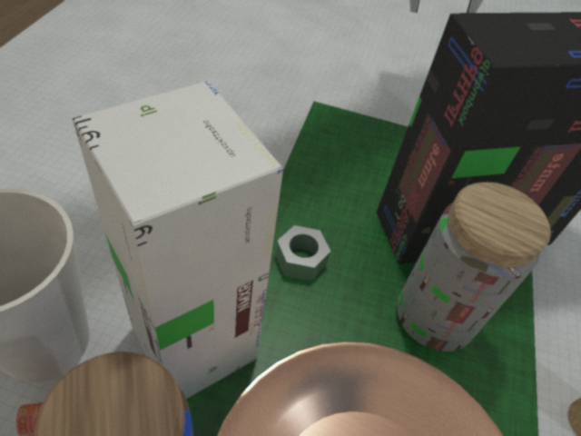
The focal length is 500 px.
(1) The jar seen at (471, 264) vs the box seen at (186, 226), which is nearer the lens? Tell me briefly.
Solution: Should be the box.
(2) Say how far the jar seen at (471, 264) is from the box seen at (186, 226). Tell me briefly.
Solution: 18.2 centimeters or so.
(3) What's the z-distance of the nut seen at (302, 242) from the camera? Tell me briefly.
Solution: 42.4 centimeters from the camera.
